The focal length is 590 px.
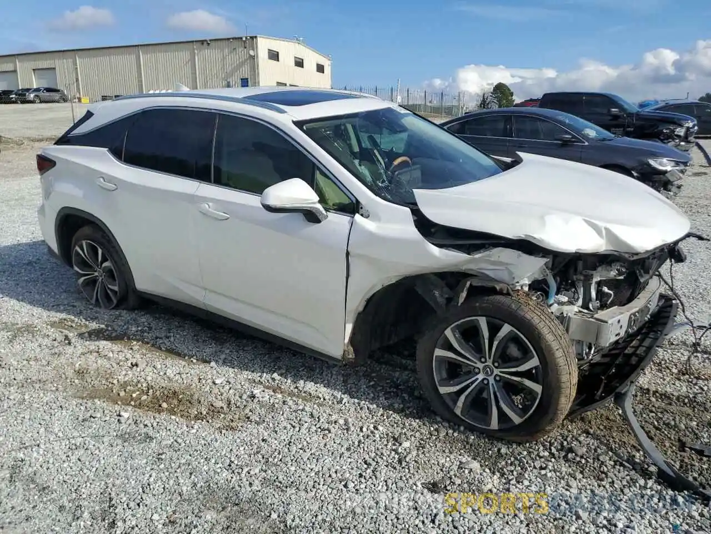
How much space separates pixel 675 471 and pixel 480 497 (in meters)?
0.91

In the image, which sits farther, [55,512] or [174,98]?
[174,98]

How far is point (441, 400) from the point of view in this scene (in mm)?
3254

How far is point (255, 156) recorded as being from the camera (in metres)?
3.79

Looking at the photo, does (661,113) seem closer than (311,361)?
No

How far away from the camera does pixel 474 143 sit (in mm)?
10414

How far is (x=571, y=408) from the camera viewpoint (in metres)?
3.10

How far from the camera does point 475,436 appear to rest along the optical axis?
3160 millimetres

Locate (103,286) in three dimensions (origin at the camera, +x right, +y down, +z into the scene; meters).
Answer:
(-2.11, 0.16, 4.95)

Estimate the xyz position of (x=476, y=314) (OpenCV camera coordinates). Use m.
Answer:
(0.62, 0.24, 3.00)

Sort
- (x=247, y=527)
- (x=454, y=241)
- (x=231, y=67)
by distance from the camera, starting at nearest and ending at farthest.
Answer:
(x=247, y=527), (x=454, y=241), (x=231, y=67)

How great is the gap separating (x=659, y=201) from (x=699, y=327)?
3.06 ft

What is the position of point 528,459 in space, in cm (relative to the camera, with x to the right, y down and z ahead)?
(87, 97, 298)

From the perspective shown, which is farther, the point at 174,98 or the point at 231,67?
the point at 231,67

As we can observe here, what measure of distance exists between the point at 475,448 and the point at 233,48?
48.9 meters

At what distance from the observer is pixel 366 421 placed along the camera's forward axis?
334cm

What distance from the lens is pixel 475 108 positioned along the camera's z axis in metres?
42.1

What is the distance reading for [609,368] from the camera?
3.31 m

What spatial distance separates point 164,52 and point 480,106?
1053 inches

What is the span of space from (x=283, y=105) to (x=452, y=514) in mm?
2645

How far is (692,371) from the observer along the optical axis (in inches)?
151

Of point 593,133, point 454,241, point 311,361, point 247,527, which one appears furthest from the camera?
point 593,133

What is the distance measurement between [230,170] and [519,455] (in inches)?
96.6
